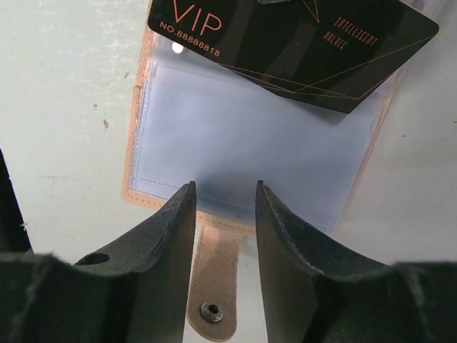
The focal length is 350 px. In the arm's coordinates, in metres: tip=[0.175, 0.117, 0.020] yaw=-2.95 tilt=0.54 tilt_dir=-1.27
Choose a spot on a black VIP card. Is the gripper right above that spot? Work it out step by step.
Black VIP card: at (318, 46)
Where the gripper would land: (226, 180)
Offset right in the image ≈ 0.032 m
Offset up in the image ≈ 0.061 m
Image right, in the arm's axes = (cos(yaw), sin(yaw)) = (cos(-2.95), sin(-2.95)) = (-0.982, -0.190)
Image up, in the arm's axes = (-sin(yaw), cos(yaw)) = (0.190, -0.982)
Move = offset right × image right + offset up × image up = 0.032 × (-0.982, -0.190) + 0.061 × (0.190, -0.982) = (-0.020, -0.066) m
Target = tip + move = (0.175, 0.117) + (-0.020, -0.066) = (0.155, 0.051) m
Length of the move = √((-0.020)² + (-0.066)²) = 0.069 m
Lined up (within 0.02 m)? 0.069 ≥ 0.02, so no
